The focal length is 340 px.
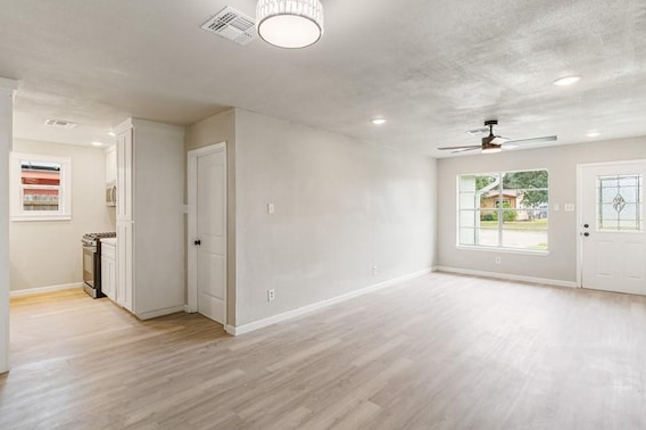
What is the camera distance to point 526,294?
222 inches

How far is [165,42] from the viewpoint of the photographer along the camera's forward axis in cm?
229

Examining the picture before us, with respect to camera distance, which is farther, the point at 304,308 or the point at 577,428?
the point at 304,308

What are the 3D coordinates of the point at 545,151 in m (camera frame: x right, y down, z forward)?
(4.10, -1.16, 6.46)

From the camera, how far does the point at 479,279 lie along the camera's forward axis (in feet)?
22.3

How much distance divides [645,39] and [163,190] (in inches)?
194

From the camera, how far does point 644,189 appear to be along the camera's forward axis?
5.61m

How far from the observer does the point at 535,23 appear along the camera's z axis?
2146 mm

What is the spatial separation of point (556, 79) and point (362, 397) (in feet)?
10.3

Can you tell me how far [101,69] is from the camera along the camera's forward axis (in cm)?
271

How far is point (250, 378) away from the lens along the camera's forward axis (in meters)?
2.82

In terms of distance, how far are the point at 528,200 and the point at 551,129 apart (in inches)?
84.1

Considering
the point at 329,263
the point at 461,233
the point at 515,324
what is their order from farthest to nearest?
the point at 461,233, the point at 329,263, the point at 515,324

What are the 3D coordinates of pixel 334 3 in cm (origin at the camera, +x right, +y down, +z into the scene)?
(6, -116, 190)

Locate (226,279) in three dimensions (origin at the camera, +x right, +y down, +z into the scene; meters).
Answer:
(-1.13, 0.76, 3.93)

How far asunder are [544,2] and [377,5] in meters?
0.91

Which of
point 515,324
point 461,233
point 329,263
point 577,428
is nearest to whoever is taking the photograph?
point 577,428

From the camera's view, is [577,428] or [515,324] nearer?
[577,428]

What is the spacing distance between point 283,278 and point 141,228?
6.49ft

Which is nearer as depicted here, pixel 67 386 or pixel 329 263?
pixel 67 386

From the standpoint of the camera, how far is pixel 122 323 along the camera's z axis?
13.5 ft

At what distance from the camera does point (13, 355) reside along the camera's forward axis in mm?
3168

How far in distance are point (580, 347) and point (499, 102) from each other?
8.75 ft
